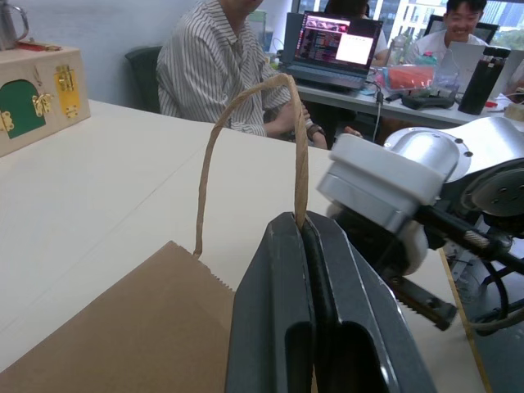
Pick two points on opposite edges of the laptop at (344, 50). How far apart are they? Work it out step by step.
Real span: about 30.0 cm
Edges: (298, 41), (372, 57)
Span in the image = sqrt((372 - 298)^2 + (57 - 41)^2) = 76 px
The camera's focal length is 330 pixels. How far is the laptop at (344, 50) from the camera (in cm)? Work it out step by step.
Depth = focal length * real span / span in the image = 330 * 30.0 / 76 = 130.3 cm
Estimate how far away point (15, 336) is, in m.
0.290
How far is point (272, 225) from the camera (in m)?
0.082
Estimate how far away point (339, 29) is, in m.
1.205
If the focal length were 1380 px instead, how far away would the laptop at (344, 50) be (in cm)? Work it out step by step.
Depth = focal length * real span / span in the image = 1380 * 30.0 / 76 = 544.7 cm
